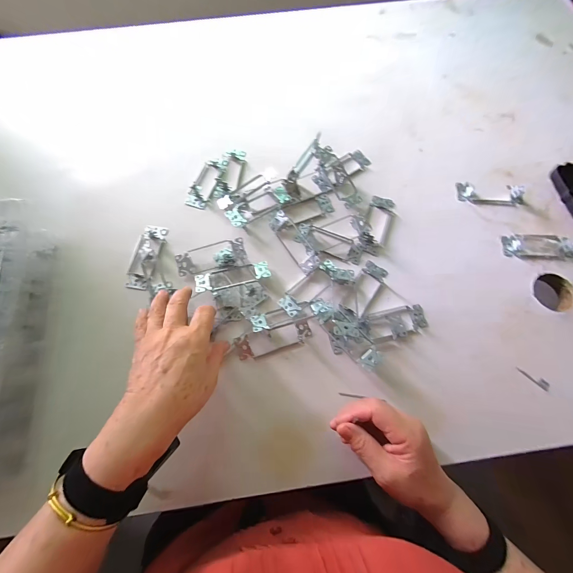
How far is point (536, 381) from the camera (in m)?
0.373
